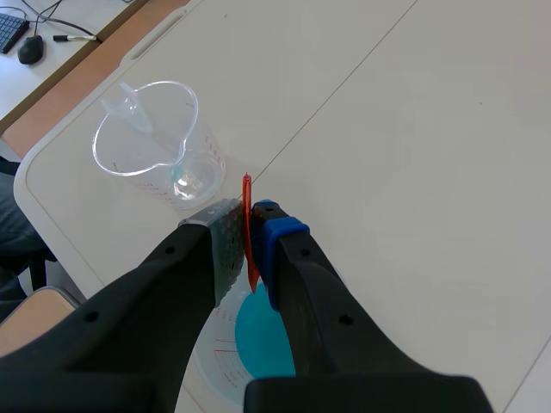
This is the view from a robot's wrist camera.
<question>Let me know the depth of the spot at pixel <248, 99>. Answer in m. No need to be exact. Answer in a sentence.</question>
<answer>The distance between the lens and the spot at pixel <248, 99> is 0.37 metres.</answer>
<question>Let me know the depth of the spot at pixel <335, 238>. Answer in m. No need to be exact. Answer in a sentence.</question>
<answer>The distance between the lens and the spot at pixel <335, 238> is 0.29 metres.</answer>
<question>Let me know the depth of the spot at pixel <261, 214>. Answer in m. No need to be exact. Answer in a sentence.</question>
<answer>The distance between the lens and the spot at pixel <261, 214> is 0.12 metres.</answer>
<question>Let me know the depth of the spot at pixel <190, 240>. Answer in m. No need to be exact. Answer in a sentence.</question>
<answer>The distance between the lens and the spot at pixel <190, 240> is 0.09 metres.</answer>
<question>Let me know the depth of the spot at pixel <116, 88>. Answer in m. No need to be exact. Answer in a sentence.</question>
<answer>The distance between the lens and the spot at pixel <116, 88> is 0.42 metres.</answer>
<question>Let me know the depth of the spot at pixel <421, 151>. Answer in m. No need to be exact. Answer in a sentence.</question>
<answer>The distance between the lens and the spot at pixel <421, 151> is 0.30 metres.</answer>
